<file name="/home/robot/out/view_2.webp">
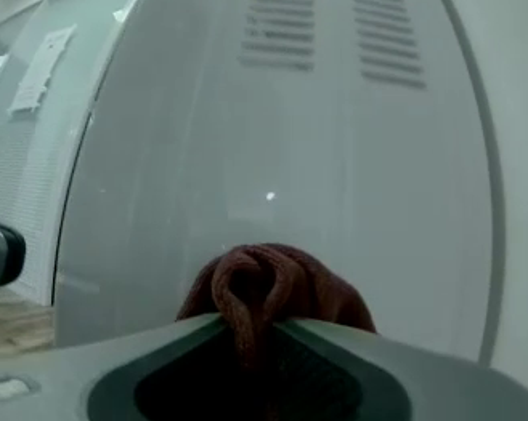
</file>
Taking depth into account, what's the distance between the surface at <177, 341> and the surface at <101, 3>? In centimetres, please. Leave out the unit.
214.9
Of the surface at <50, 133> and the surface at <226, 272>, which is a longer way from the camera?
surface at <50, 133>
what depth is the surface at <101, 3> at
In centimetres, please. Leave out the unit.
115.9
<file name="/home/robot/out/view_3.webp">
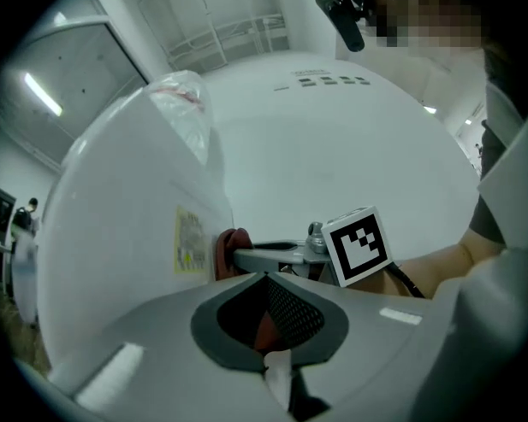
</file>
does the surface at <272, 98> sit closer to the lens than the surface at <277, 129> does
no
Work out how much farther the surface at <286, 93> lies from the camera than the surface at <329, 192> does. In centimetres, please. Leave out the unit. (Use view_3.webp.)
19.8
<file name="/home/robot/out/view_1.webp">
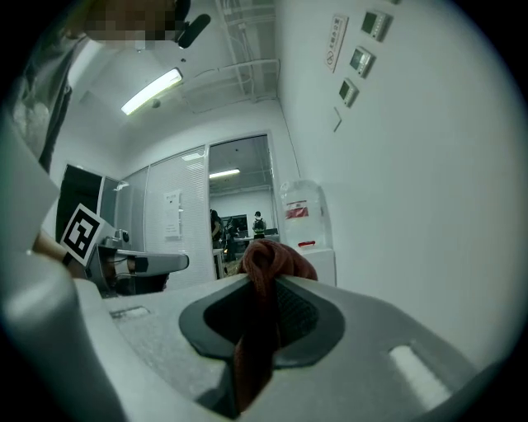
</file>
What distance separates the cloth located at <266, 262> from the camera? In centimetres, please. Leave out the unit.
9.8
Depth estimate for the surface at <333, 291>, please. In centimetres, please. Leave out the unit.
6.4
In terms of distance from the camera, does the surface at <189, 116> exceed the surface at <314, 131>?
yes
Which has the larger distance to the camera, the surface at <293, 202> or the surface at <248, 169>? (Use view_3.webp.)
surface at <248, 169>
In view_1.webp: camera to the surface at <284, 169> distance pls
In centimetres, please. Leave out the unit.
144.0
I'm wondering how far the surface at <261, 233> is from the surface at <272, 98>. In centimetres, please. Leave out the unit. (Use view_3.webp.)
59.8
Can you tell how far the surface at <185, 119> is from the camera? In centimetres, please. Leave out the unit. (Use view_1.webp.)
179.4
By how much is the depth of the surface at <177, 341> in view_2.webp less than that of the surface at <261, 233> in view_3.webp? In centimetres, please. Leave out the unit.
19.4
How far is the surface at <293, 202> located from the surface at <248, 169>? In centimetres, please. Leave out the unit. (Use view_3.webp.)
15.4
